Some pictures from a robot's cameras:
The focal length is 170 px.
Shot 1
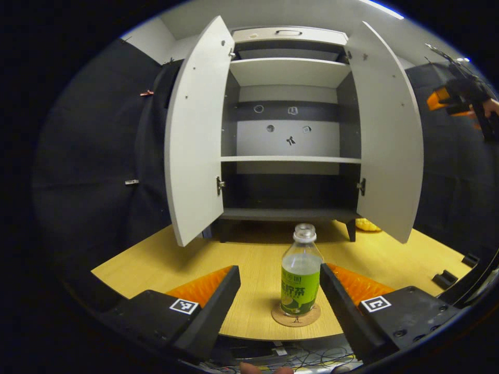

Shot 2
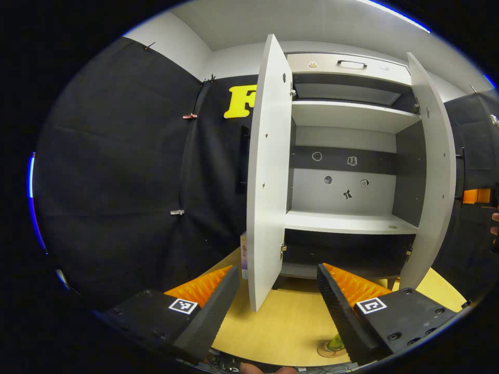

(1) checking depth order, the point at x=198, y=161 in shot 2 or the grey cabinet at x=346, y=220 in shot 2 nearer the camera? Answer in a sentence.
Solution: Of the point at x=198, y=161 in shot 2 and the grey cabinet at x=346, y=220 in shot 2, the one in front from the camera's view is the grey cabinet at x=346, y=220 in shot 2.
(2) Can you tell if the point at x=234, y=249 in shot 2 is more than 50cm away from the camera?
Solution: yes
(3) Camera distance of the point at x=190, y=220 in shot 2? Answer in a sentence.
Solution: The point at x=190, y=220 in shot 2 has a depth from the camera of 110.8cm.
